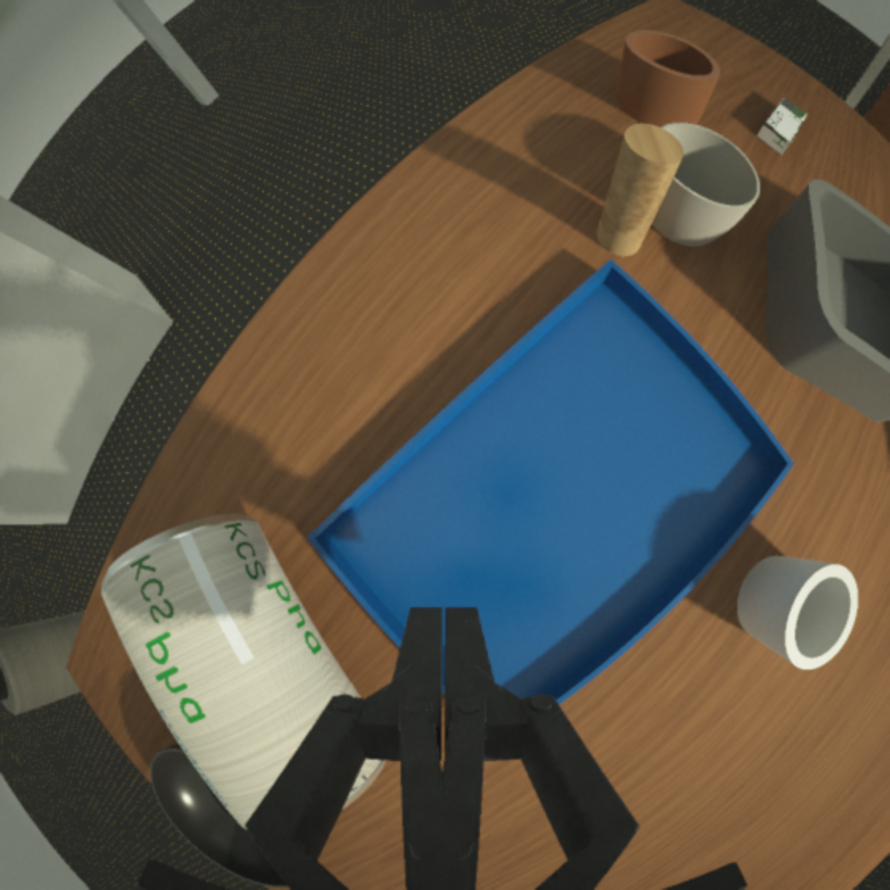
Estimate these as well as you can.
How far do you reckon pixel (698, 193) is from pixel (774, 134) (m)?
0.096
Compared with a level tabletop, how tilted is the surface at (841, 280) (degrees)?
0
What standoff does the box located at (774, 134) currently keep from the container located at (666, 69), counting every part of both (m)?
0.044
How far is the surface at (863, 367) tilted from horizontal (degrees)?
89
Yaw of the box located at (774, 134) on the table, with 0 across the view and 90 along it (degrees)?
48
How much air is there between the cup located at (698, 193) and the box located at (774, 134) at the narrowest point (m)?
0.090
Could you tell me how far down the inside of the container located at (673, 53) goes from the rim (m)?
0.037
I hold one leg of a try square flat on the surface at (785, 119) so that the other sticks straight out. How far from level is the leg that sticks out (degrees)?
90
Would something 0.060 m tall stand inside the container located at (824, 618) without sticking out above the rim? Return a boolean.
False
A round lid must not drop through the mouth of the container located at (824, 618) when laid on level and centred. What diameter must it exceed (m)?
0.032
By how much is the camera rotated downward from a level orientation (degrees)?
80
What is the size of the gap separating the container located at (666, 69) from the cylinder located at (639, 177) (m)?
0.081
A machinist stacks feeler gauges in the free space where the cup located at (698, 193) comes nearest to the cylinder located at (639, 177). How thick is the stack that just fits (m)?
0.005
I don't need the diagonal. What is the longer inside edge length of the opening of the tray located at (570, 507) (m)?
0.161
